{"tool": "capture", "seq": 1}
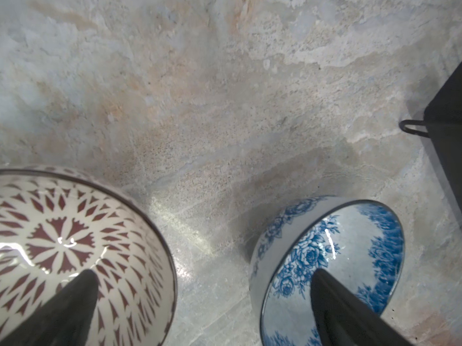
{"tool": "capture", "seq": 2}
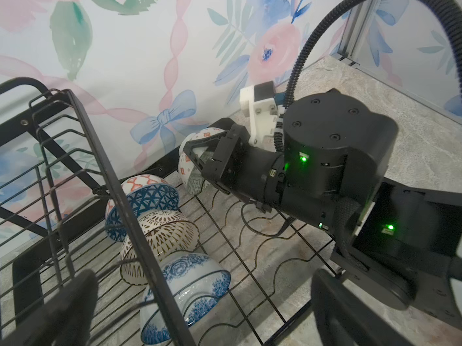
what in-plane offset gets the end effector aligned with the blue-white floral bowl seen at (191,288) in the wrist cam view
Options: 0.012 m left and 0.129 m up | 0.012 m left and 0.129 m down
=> 0.012 m left and 0.129 m down
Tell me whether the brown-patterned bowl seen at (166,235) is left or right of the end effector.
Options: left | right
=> left
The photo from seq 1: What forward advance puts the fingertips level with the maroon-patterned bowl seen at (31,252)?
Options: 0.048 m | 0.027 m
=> 0.027 m
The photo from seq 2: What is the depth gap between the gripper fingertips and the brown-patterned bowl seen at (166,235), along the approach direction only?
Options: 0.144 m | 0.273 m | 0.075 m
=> 0.144 m
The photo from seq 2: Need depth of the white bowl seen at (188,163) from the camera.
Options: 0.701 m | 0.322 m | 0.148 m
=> 0.322 m
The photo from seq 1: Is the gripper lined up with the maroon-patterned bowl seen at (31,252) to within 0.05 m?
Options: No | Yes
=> No
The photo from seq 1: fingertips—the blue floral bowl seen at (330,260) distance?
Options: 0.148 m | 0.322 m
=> 0.148 m
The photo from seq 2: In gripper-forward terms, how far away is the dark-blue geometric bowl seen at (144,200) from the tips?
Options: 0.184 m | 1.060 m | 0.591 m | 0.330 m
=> 0.184 m
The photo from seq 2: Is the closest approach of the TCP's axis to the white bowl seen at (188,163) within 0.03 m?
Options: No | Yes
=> No
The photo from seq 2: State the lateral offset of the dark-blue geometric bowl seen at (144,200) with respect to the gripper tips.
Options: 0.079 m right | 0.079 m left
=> 0.079 m left
